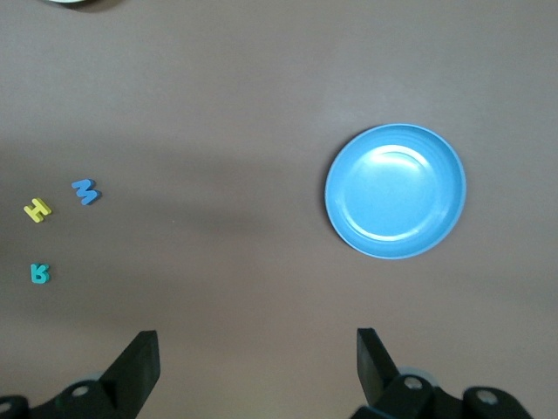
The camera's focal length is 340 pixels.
Camera frame question: should the TCP go up or down to point at the blue plate near x=396, y=188?
a. down b. up
-> b.
State the lateral offset of the blue plate near x=396, y=188 with respect to the gripper tips.
a. right 185 mm b. left 185 mm
-> a.
